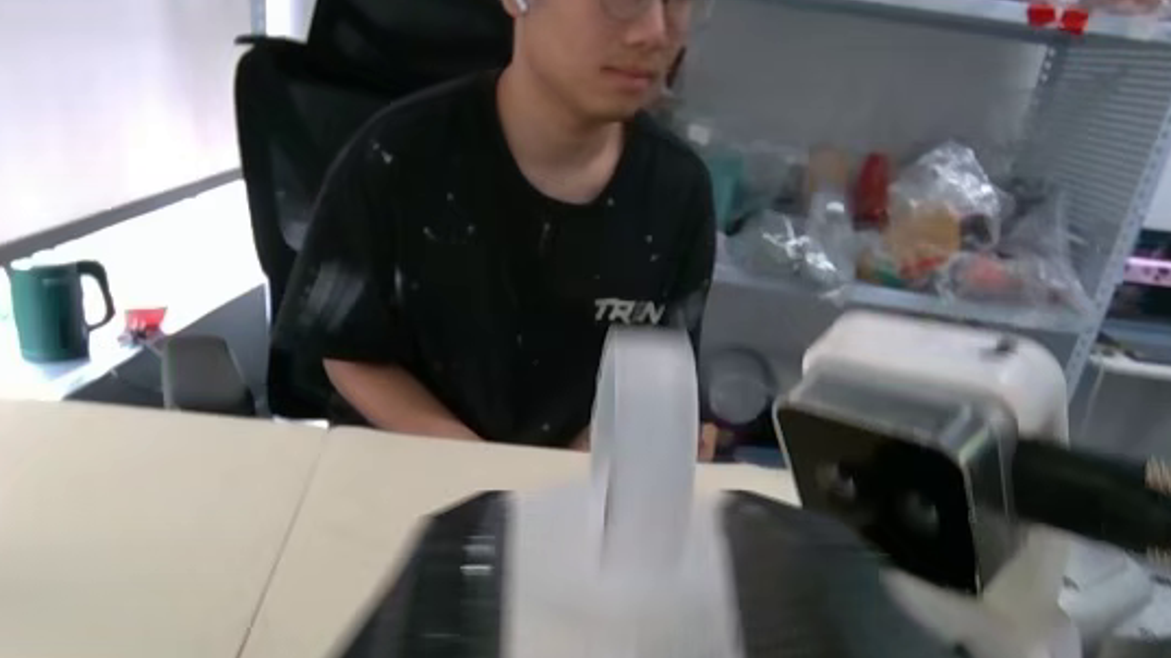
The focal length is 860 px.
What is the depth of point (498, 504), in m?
0.093
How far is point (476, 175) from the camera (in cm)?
85.5
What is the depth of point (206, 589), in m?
0.454
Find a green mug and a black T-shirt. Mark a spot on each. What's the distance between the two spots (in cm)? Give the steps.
Green mug: at (53, 327), depth ≈ 138.4 cm
Black T-shirt: at (450, 273), depth ≈ 87.4 cm
Offset across the image ≈ 69.6 cm
Depth offset = 138.4 − 87.4 = 51.0 cm
Distance = √(offset across the image² + depth offset²) = √(69.6² + 51.0²) = 86.3 cm
